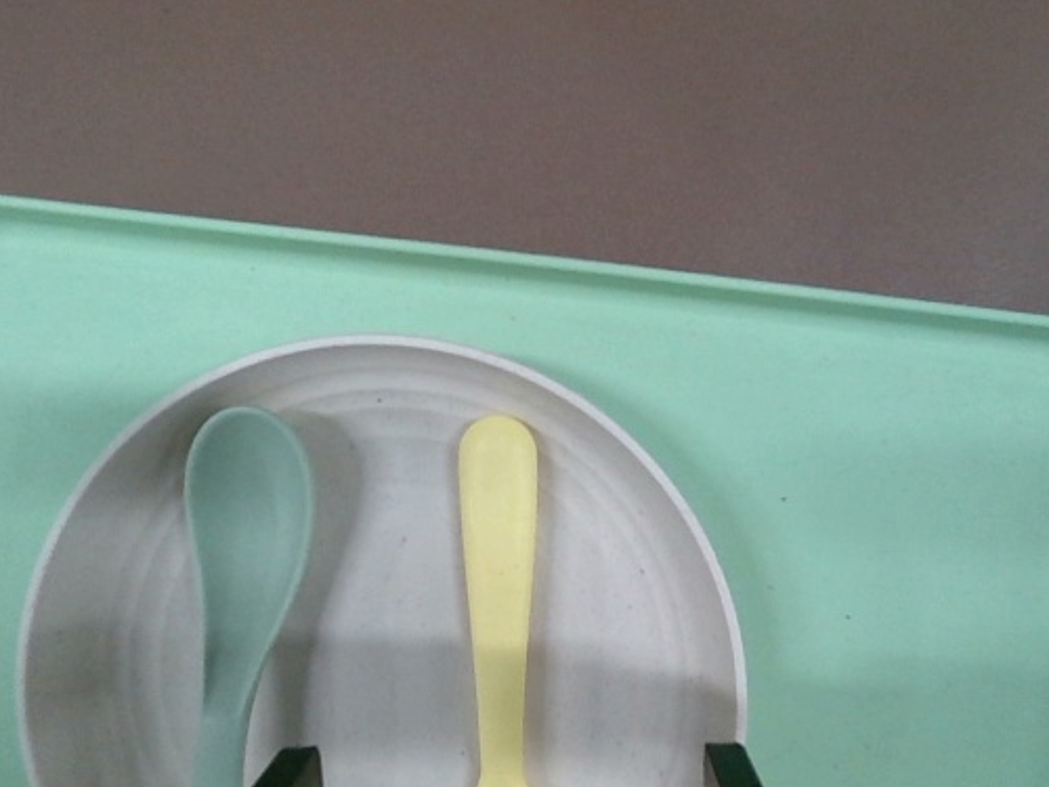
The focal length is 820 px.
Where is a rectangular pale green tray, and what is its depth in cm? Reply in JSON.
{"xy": [932, 494], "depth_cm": 23.8}
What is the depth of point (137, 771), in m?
0.236
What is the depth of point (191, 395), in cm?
21.3
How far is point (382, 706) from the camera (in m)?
0.243
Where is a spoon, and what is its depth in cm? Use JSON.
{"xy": [248, 469], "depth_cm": 22.2}
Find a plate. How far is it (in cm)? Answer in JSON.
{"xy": [634, 636], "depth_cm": 24.1}
